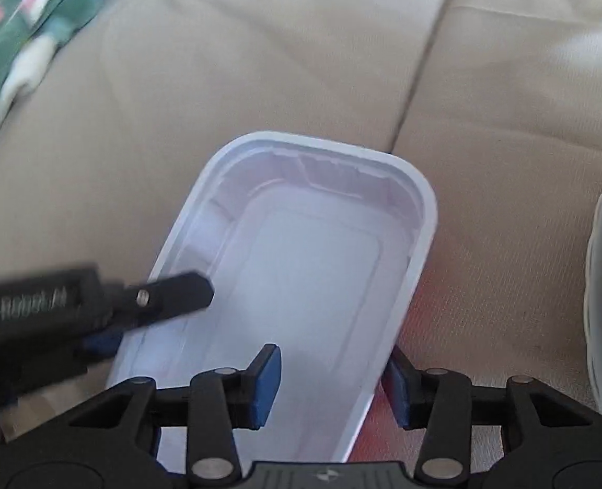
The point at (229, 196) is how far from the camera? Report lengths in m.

I'd say 0.169 m.

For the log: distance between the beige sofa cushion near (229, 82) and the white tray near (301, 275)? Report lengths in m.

Best guess: 0.172 m.

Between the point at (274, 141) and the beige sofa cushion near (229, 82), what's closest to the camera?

The point at (274, 141), by the look of it.

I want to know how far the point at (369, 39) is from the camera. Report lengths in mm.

It's about 251 mm away.

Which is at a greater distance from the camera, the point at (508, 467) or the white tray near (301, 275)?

The white tray near (301, 275) is more distant.

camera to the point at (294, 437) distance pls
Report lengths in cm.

Approximately 13.9 cm.

